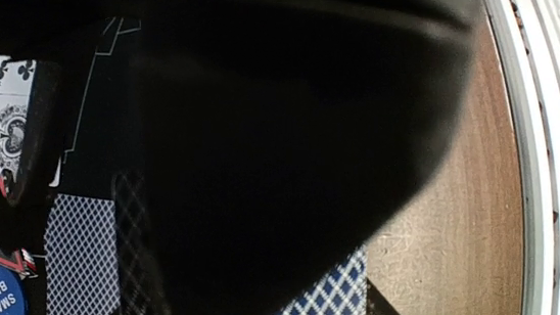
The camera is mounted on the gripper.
[request] What side-to-side motion aligns the claw with the card at (8, 77)?
Options: 179 millimetres to the right | 179 millimetres to the left
[reply] 179 millimetres to the left
[request] What is the remaining forward travel for the fingers to reach the card at (8, 77)?
Options: 64 millimetres | 132 millimetres
[reply] 132 millimetres
[request] how far up or down should you move the gripper, in its own frame, to line up on the card at (8, 77)?
Options: 24 millimetres up | 24 millimetres down
[reply] 24 millimetres up
